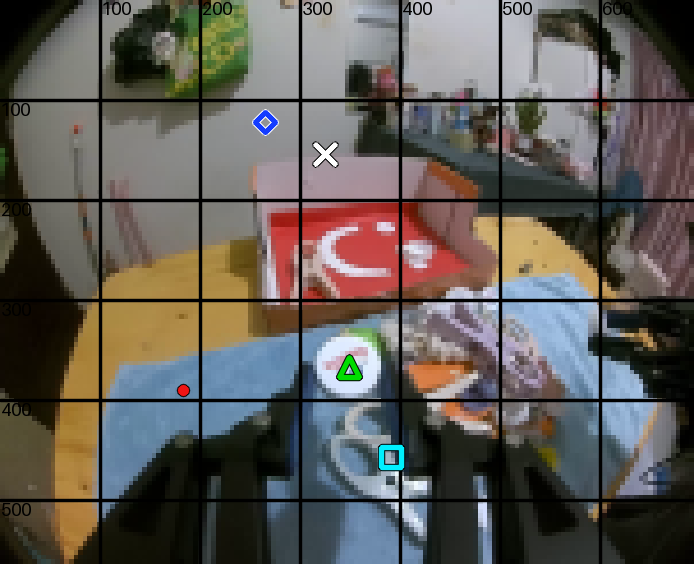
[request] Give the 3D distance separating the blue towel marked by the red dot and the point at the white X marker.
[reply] 46.6 inches
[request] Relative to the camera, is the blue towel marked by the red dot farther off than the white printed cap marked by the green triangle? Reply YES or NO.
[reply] YES
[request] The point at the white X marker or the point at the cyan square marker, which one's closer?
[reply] The point at the cyan square marker
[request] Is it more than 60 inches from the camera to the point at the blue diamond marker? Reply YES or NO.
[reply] NO
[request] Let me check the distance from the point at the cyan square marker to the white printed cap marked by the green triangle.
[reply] 3.9 inches
